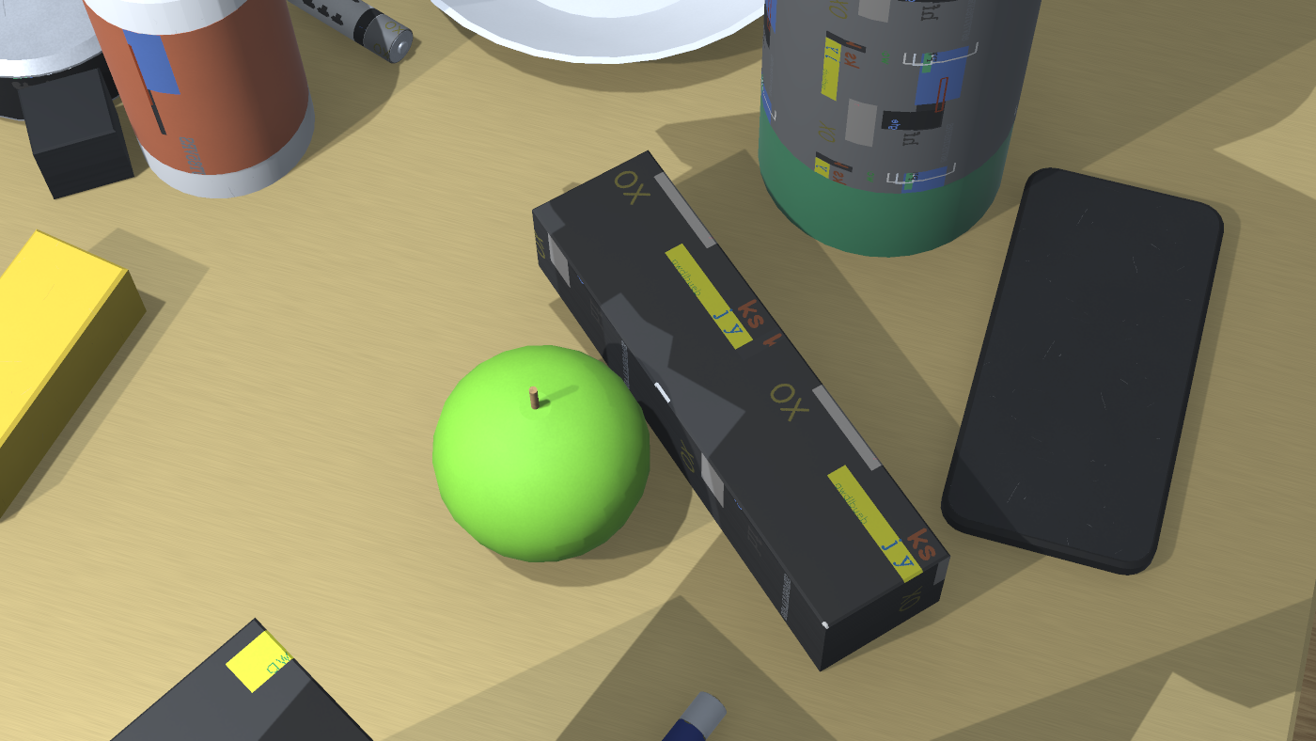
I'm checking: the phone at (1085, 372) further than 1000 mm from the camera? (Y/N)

N

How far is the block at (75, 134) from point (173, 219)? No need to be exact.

That's roughly 45 mm.

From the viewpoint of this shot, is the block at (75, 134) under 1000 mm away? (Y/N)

Y

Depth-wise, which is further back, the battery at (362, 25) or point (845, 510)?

The more distant is the battery at (362, 25).

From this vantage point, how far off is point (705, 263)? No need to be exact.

The depth is 702 mm.

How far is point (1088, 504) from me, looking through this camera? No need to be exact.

About 689 mm from the camera.

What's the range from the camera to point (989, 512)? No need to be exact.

About 688 mm from the camera.

